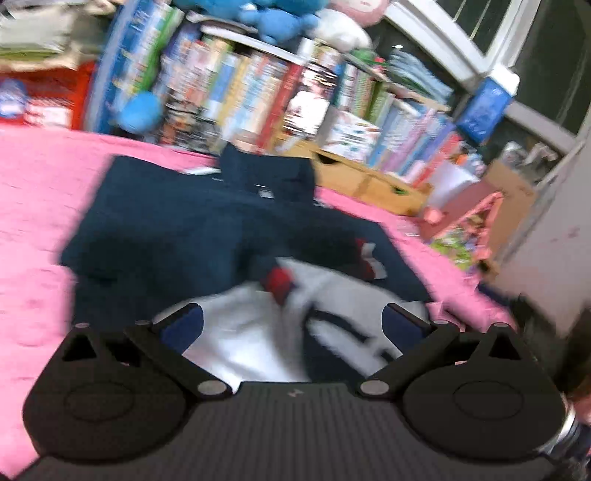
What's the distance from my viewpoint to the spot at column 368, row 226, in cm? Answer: The camera is 50.3 centimetres from the spot at column 368, row 226.
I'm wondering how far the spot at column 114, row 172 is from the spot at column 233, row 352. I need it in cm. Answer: I get 25.9 centimetres.
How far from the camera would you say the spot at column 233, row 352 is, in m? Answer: Depth: 0.202 metres.
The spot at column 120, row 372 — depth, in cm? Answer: 5.7 centimetres, roughly.
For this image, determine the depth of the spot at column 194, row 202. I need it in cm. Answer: It's about 30.1 centimetres away.
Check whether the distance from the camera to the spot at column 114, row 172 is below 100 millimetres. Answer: no
